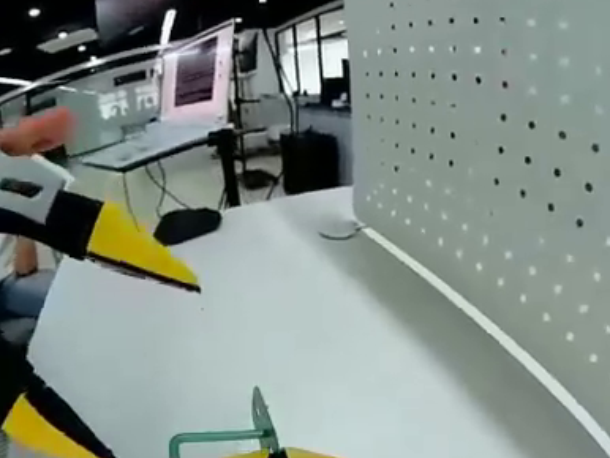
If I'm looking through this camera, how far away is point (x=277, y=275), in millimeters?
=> 353
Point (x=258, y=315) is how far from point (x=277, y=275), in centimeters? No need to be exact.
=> 7
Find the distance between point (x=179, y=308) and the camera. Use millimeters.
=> 304
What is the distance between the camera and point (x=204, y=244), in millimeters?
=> 431
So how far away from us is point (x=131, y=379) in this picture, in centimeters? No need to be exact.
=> 22
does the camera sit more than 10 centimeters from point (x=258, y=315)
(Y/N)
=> Y
